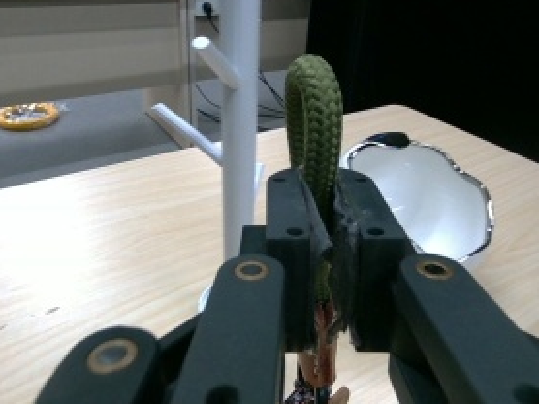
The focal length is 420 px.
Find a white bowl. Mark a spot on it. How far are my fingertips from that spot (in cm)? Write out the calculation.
Where the fingertips would meet: pixel (318, 201), depth ≈ 11.4 cm
White bowl: pixel (439, 199), depth ≈ 37.4 cm
Forward = object depth - fingertip depth = 37.4 - 11.4 = 26.0 cm
Right of the fingertips ≈ 12.9 cm
Down from the fingertips ≈ 1.6 cm
Straight-line distance = sqrt(forward^2 + right^2 + down^2) = sqrt(26.0^2 + 12.9^2 + 1.6^2) = 29.1 cm
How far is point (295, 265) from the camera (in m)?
0.08
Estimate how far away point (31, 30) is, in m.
1.33
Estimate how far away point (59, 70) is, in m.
1.44
